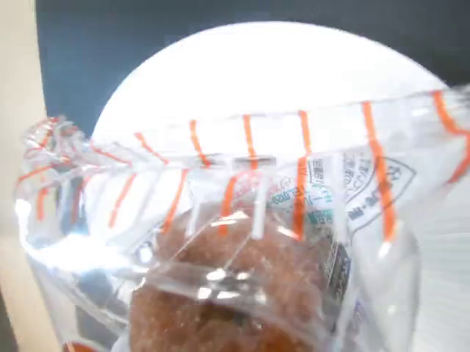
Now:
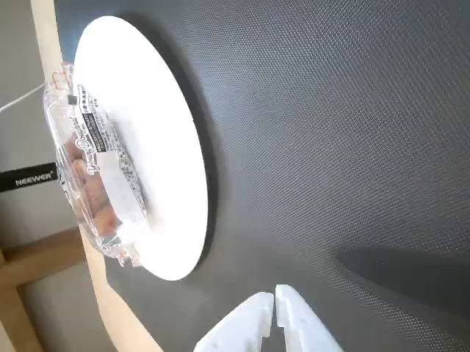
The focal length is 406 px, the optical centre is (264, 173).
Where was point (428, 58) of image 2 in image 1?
out of view
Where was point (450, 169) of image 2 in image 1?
out of view
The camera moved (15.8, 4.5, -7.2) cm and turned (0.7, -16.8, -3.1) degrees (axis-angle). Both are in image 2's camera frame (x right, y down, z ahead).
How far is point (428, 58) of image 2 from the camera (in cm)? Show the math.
Match in image 1: out of view, so can't triangulate
Estimated depth: about 10.0 cm
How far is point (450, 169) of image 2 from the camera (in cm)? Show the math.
Match in image 1: out of view, so can't triangulate
Estimated depth: about 10.4 cm
